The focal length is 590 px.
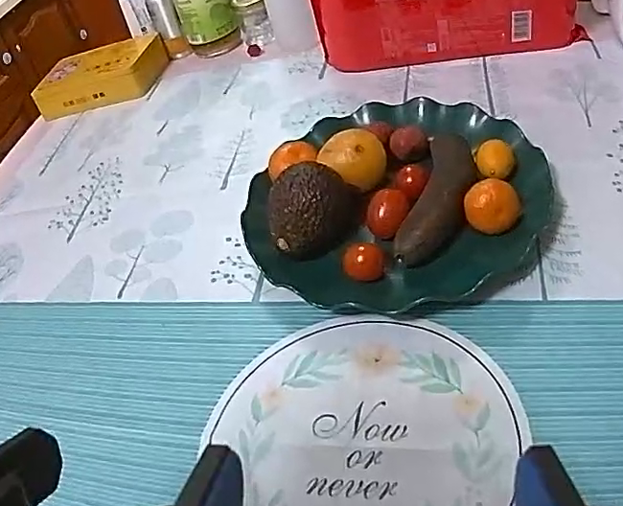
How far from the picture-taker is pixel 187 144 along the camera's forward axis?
24.31 inches

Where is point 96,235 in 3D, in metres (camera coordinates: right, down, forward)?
(-0.211, -0.020, 0.548)

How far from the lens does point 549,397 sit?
32.4 cm

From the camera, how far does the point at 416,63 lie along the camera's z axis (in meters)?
0.620

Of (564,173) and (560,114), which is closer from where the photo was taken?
(564,173)

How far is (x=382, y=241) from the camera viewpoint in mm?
440

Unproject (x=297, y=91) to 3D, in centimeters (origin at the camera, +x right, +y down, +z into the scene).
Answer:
(-1.8, -18.0, 63.7)

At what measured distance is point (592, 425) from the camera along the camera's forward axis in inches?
11.95

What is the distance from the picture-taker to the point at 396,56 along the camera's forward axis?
61.2cm

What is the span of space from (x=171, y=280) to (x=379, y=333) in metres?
0.185

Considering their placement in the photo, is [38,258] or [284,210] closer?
[284,210]

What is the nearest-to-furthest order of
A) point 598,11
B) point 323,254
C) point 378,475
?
point 378,475, point 323,254, point 598,11

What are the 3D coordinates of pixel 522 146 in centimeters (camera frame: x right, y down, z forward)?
(17.0, -9.0, 45.2)

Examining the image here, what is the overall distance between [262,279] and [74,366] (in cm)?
16.8

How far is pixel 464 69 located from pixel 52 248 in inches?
18.44

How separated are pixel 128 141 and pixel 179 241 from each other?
21.8 cm

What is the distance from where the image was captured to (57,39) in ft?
5.893

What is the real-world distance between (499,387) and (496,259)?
0.316 ft

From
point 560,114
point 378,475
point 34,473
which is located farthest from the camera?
point 560,114

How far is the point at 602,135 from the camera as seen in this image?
1.559ft

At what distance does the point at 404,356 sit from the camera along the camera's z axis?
370 mm

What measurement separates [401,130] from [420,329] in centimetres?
18.3

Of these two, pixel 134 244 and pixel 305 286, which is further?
pixel 134 244
